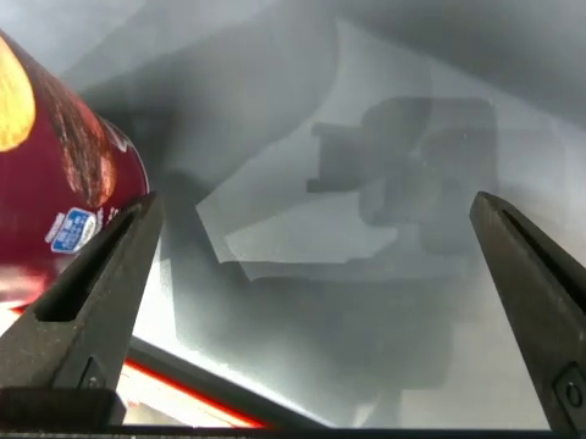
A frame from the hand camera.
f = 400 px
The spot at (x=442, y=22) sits 157 millimeters from the camera.
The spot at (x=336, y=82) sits 150 millimeters from the camera.
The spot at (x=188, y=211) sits 138 millimeters from the camera.
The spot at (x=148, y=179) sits 139 millimeters from the camera.
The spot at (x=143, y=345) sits 132 millimeters from the camera.
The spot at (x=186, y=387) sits 132 millimeters from the camera.
